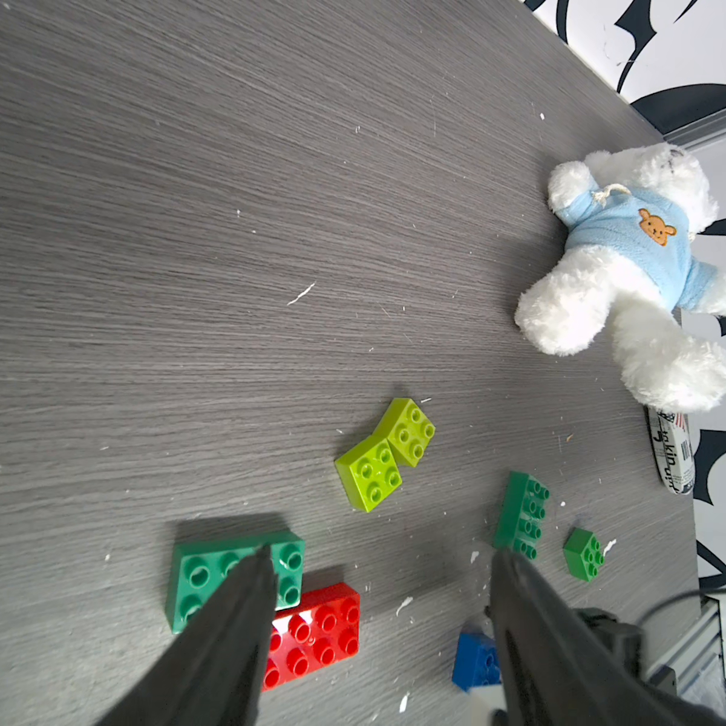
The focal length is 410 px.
1. Should the TCP slide left or right to align with the orange bear-face badge at (653, 225)?
right
2. Is the arm lined up on the lime square brick at (366, 467), give or take 40 mm? Yes or no?
No.
3. Suppose you drive the end effector forward by 80 mm. Would you still come up short of the lime square brick at (366, 467)? Yes or no?
Yes.
4. In the gripper frame, how far must I translate up or down so I'm aligned with the orange bear-face badge at (653, 225), in millimetres? Digits only. Count down as positive.
-12
